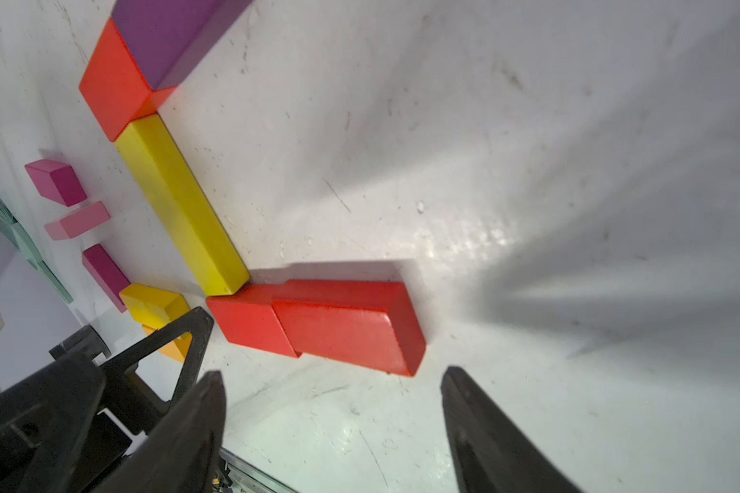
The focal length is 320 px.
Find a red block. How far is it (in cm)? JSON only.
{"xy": [351, 322], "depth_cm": 11.9}
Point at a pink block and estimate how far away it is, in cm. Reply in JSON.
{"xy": [53, 176], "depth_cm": 24.8}
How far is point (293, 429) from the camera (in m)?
0.237
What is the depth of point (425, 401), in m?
0.139
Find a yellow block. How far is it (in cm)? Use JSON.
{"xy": [155, 162], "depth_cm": 15.0}
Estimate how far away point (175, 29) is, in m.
0.103
